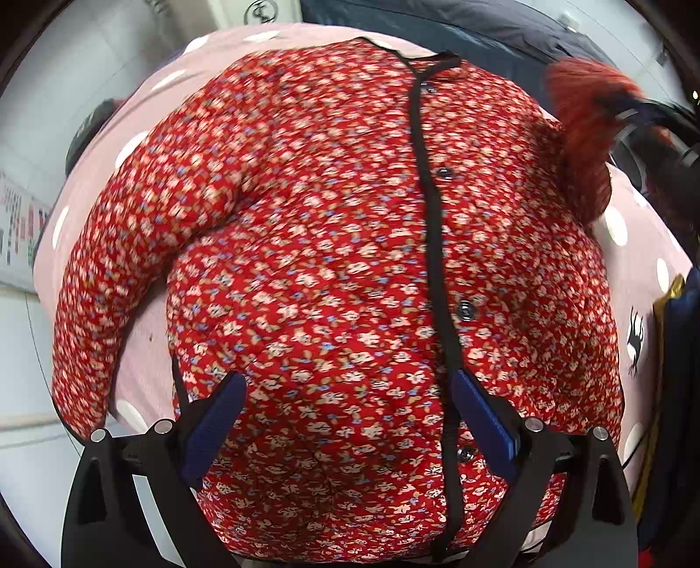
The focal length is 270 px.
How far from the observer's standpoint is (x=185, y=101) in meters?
0.19

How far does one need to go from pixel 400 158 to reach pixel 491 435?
9.08 inches

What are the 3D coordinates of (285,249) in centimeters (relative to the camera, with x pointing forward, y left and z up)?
(21.0, 5.1, 3.4)

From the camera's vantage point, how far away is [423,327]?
0.20m

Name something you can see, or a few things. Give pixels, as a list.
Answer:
- pink polka-dot sheet (145, 101)

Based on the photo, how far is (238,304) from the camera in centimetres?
19.1

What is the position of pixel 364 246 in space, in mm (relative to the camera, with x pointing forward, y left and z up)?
(211, -11, 36)

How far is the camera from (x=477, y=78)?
24.3cm

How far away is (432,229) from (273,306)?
0.455 ft

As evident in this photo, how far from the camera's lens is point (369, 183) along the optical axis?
0.728ft

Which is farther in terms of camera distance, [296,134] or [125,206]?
[296,134]

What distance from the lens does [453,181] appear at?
21.8 cm

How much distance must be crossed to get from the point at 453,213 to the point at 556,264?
110mm

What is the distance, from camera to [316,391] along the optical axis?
0.593ft

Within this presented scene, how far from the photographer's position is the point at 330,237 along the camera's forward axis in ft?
0.70

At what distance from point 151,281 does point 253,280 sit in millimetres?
116

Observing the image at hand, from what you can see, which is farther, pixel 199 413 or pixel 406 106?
pixel 406 106

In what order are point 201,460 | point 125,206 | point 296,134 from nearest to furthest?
point 201,460
point 125,206
point 296,134
